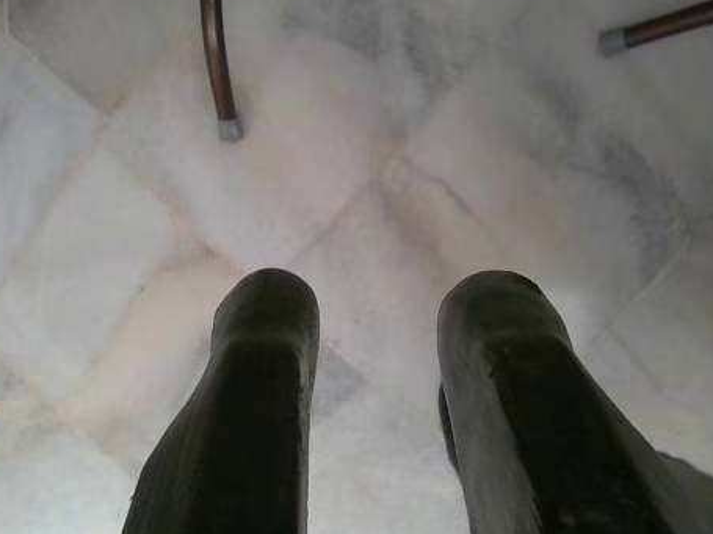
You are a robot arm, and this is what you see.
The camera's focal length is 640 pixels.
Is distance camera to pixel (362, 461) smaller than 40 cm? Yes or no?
no
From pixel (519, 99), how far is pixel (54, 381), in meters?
0.563 m
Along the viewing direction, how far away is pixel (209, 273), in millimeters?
677 mm
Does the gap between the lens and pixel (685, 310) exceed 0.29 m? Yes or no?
yes
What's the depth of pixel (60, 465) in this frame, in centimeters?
67.6 cm
